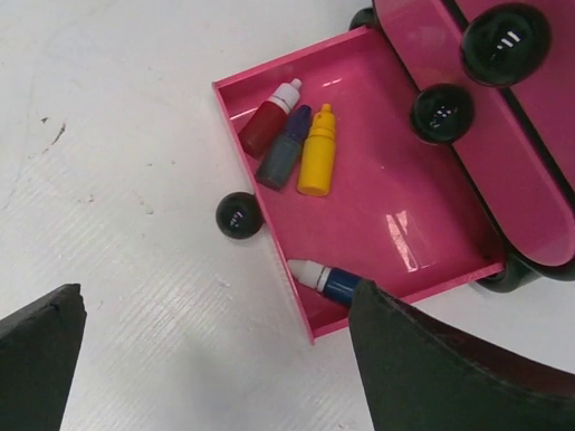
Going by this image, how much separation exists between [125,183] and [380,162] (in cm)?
17.4

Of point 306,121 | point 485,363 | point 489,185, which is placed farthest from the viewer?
point 306,121

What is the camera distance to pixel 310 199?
12.91 inches

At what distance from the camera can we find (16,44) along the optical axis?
0.345 m

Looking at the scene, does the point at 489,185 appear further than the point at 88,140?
No

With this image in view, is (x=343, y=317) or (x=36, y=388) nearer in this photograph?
(x=36, y=388)

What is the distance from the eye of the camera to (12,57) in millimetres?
342

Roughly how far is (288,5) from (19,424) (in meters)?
0.351

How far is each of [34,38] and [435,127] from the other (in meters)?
0.296

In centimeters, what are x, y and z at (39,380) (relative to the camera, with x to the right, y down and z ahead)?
(-5.7, 3.8, 10.3)

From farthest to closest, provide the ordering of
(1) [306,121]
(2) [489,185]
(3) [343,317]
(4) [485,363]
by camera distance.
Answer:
(1) [306,121] > (3) [343,317] > (2) [489,185] > (4) [485,363]

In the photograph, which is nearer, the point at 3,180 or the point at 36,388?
the point at 36,388

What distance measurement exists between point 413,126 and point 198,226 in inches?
5.91

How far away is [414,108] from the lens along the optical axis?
0.255 m

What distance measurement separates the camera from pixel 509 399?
72mm

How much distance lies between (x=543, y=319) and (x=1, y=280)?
0.357m

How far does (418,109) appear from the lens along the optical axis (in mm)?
253

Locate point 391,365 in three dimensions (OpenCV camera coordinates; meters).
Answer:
(0.024, 0.036, 0.117)

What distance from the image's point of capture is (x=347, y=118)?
342 mm

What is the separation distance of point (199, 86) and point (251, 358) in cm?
19.6

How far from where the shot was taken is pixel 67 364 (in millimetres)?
123

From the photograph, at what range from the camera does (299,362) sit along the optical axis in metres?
0.308

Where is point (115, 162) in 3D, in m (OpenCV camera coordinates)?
(-0.122, -0.038, 0.329)
